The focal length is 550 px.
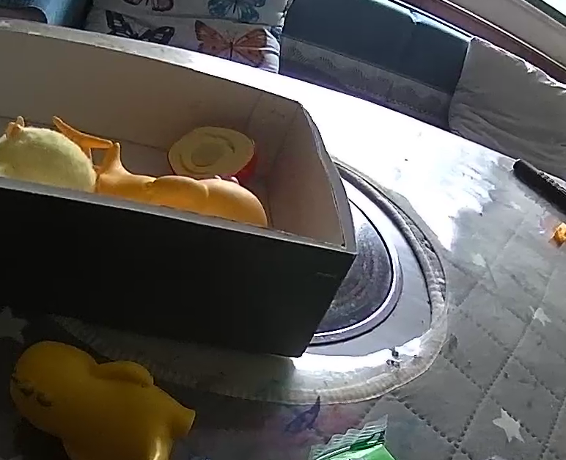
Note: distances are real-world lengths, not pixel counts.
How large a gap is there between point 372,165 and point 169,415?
384mm

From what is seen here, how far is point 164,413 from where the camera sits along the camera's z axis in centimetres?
17.8

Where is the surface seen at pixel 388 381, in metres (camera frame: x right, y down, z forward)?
(0.057, 0.080, 0.281)

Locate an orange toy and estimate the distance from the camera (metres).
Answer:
(187, 192), 0.258 metres

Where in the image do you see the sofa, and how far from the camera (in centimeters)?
[369, 20], 185.3 centimeters

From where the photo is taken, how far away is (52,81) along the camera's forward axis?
35.0cm

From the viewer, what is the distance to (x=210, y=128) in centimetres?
36.5

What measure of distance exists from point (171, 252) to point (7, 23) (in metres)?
0.498

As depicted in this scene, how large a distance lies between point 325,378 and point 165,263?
0.103 m

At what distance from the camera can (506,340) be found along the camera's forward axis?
1.171ft

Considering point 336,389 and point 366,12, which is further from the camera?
point 366,12

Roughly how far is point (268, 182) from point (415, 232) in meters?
0.129

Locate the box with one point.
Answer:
(55, 255)

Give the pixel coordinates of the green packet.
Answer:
(346, 453)

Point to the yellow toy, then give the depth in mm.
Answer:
(99, 406), 169 mm

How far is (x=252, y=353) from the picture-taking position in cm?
26.2

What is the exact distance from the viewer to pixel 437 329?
0.338 m

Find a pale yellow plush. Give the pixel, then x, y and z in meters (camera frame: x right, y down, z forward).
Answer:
(33, 155), at (-0.117, -0.040, 0.240)

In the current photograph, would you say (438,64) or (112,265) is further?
(438,64)

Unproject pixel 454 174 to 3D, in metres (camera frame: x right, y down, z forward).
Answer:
(0.192, -0.067, 0.597)

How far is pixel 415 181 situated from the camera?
1.746ft

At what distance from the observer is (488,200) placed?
1.897 ft

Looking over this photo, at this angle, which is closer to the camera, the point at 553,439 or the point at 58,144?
the point at 58,144
